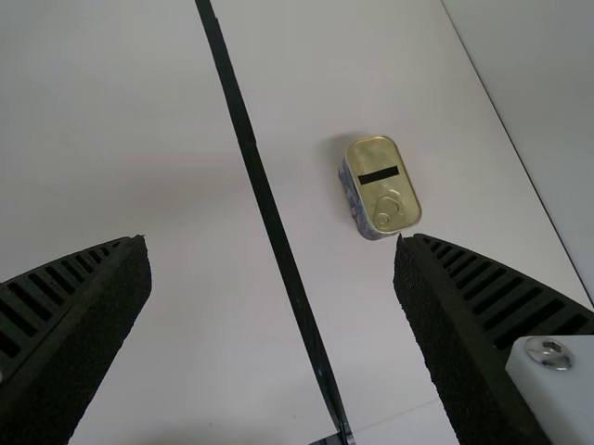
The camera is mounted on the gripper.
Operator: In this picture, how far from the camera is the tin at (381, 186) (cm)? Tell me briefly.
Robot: About 36.1 centimetres from the camera.
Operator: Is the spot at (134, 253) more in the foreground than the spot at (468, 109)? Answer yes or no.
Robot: yes
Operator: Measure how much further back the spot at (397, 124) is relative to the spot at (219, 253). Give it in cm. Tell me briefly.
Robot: Estimated 6.1 centimetres.
